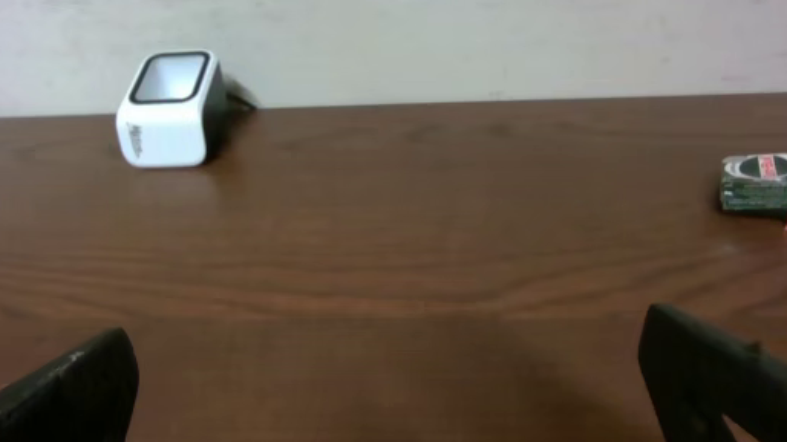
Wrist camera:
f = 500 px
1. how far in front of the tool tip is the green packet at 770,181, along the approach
Something like 26.4 cm.
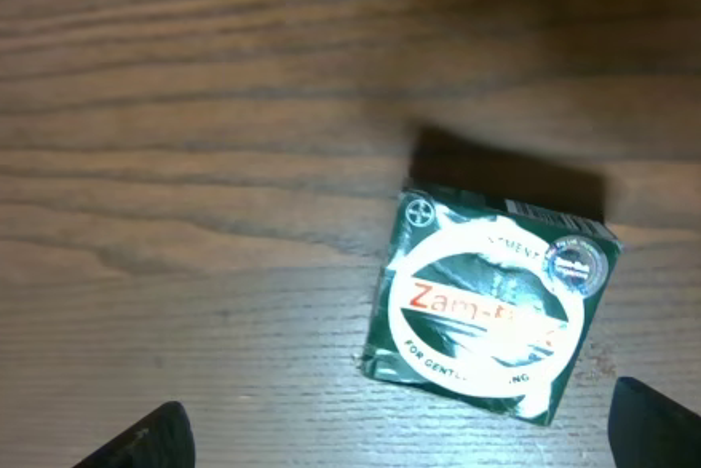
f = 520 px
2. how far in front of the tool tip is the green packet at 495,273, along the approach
Something like 5.7 cm.
